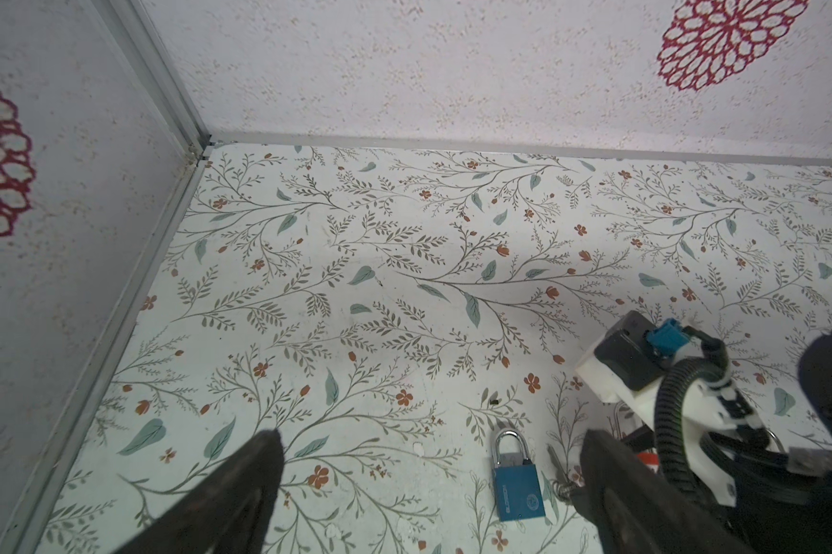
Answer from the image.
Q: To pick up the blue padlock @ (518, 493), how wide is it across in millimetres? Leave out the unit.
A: 36
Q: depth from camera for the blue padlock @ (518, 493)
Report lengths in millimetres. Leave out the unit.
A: 262
